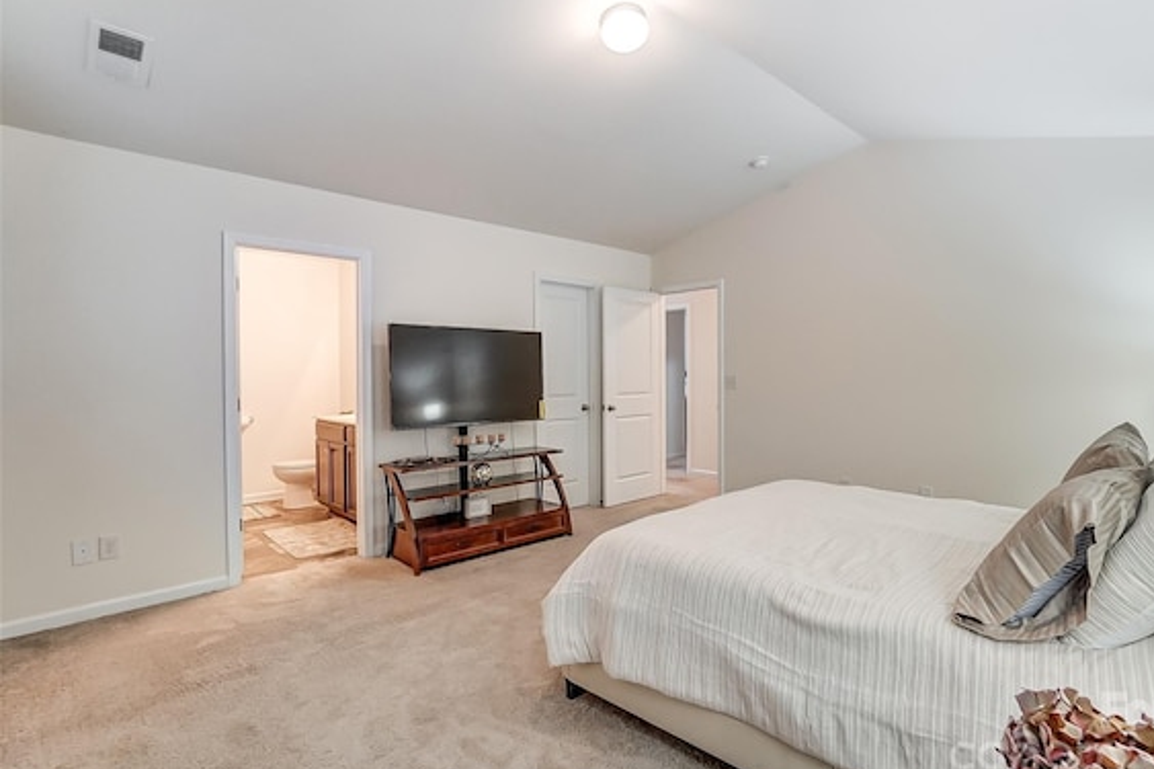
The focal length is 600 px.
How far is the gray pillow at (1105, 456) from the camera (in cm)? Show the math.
Edges: (1064, 475), (1148, 460)
Physical span ~ 28.0 cm
Apparent span = sqrt((1148 - 1064)**2 + (475 - 460)**2) = 85 px
Depth = focal length * physical span / apparent span = 600 * 28.0 / 85 = 197.6 cm
